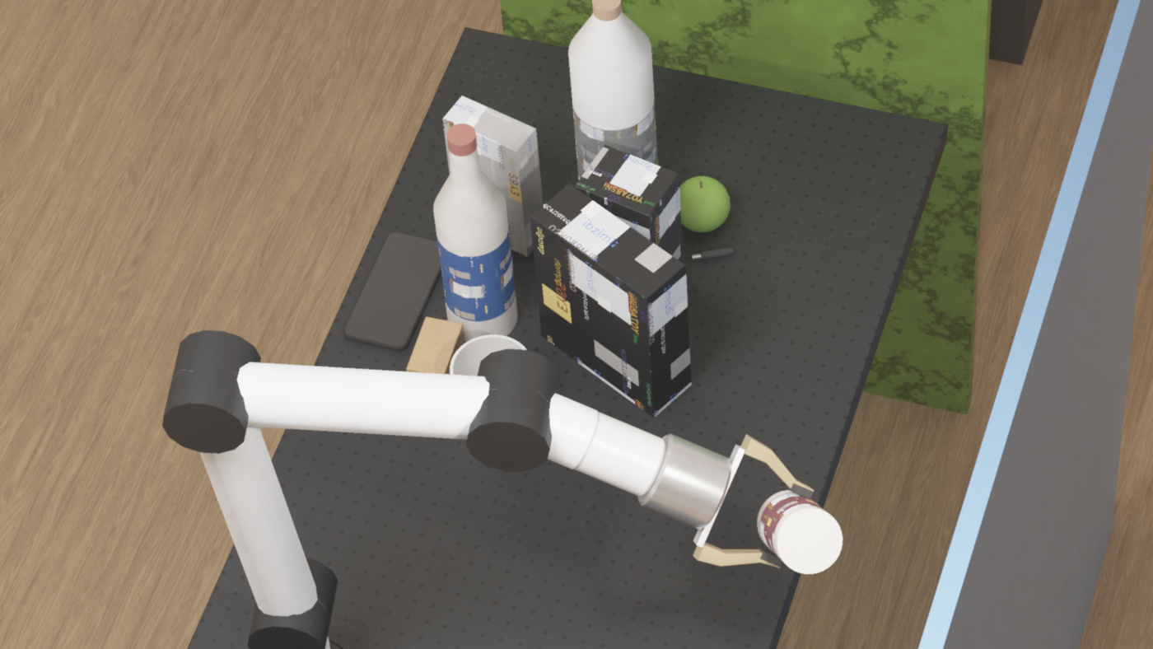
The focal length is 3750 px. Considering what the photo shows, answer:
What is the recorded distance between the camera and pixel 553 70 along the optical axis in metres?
4.273

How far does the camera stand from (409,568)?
386.1 cm

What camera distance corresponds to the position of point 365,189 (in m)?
5.125

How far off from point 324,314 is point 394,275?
916mm

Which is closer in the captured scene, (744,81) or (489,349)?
(489,349)

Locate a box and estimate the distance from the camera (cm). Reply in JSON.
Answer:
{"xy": [612, 300], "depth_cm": 386.0}

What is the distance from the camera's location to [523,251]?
13.459ft

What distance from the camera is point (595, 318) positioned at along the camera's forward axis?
391.4cm

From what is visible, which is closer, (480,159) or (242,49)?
(480,159)

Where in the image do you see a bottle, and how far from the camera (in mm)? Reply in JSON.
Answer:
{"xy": [800, 532], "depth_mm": 3372}

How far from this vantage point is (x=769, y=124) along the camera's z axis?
4206 millimetres

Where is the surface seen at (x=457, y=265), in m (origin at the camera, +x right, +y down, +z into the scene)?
(-0.125, -0.062, 3.935)

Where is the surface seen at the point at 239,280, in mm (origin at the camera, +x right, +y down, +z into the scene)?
(-453, -59, 5038)

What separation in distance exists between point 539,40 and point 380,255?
519mm

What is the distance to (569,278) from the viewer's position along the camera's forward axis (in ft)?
12.800

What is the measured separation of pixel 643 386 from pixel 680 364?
46mm

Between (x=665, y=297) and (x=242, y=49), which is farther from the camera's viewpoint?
(x=242, y=49)

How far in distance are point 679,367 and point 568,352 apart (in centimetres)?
13.7

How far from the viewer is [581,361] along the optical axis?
13.138 ft
